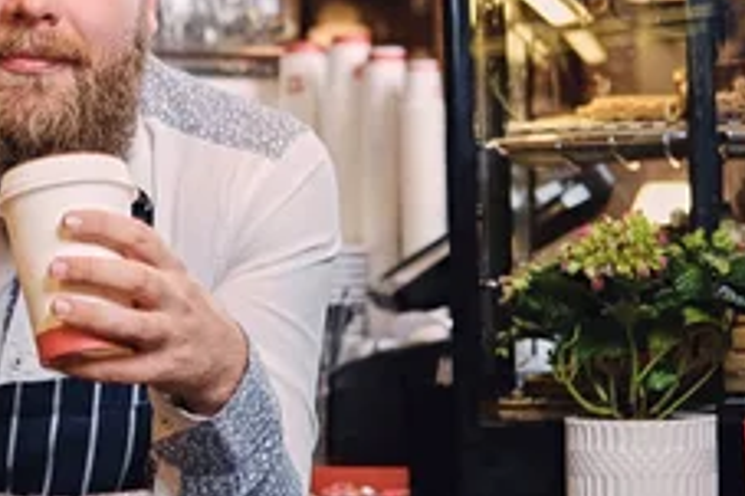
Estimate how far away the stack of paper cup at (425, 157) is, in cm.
442.2
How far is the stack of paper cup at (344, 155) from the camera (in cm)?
458.6
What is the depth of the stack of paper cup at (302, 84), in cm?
460.5
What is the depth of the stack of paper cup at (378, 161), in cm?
452.7
